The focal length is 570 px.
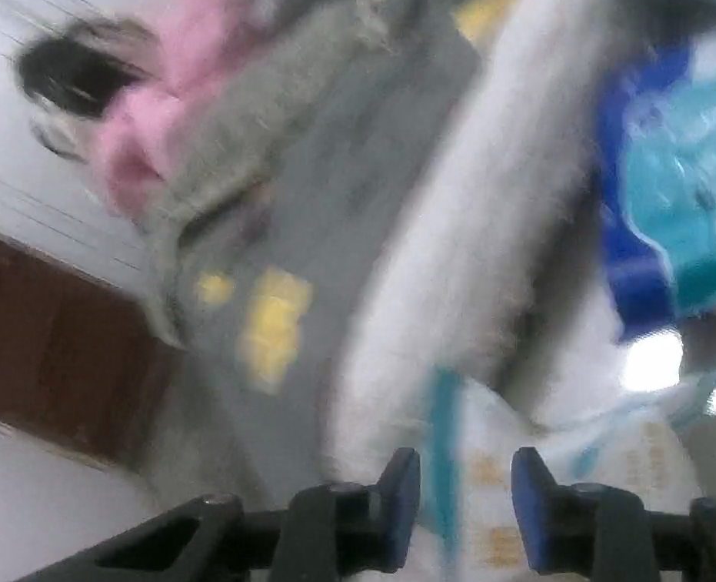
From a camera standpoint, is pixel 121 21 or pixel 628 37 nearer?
pixel 628 37

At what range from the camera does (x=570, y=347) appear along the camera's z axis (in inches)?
9.90

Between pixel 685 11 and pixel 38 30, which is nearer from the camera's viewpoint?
pixel 685 11

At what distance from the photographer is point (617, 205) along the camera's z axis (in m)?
0.220

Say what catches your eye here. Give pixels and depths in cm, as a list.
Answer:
- long white bolster (478, 204): 25.7 cm

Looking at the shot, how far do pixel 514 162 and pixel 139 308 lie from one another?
265.8 cm

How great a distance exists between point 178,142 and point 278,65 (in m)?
0.341

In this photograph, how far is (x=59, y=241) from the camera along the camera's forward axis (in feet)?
7.792

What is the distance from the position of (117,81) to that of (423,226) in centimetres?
116.7

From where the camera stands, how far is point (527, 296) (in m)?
0.249

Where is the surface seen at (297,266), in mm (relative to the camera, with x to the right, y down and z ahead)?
(-40, -16, 378)

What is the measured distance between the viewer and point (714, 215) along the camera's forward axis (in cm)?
17.4

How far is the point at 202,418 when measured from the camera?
233.8cm

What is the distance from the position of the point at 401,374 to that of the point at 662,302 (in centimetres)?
11.8

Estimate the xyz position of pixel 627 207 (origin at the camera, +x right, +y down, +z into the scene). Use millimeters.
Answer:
(107, -35, 213)

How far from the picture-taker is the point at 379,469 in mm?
260

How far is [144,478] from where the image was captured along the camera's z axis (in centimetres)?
275.3

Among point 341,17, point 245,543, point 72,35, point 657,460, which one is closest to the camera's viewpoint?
point 245,543
